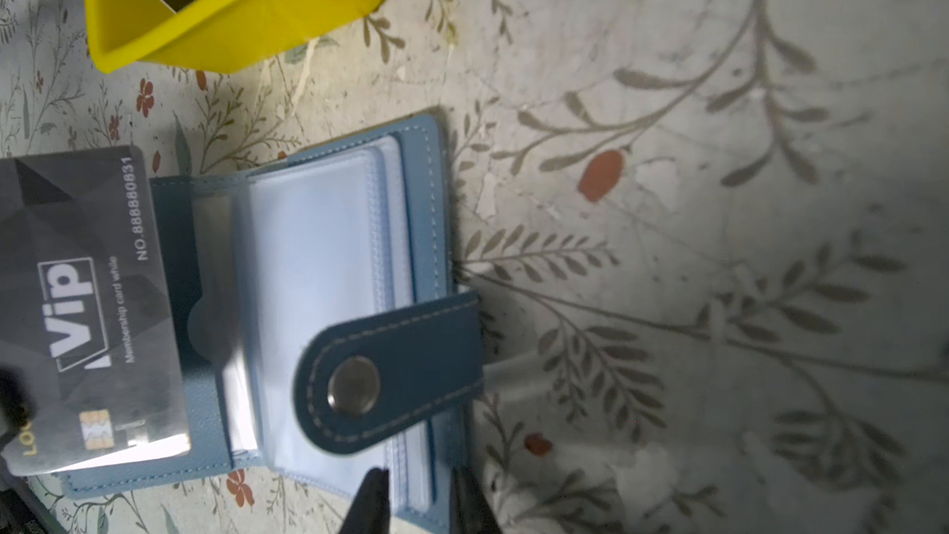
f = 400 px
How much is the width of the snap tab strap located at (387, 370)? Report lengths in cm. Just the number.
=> 2.1
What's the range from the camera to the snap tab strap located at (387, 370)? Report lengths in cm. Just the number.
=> 7.4
